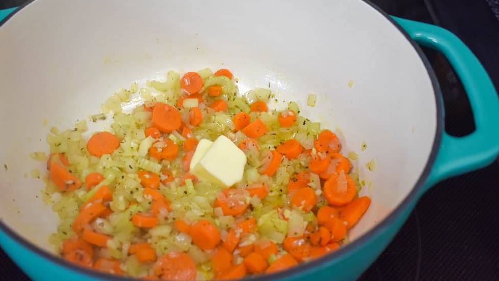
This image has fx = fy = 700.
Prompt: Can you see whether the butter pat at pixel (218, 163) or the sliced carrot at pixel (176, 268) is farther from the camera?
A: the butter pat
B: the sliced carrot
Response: A: the butter pat

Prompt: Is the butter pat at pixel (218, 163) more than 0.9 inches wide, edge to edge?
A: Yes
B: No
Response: A: Yes

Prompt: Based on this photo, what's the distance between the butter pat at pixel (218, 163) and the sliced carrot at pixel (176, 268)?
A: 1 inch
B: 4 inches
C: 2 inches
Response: B: 4 inches

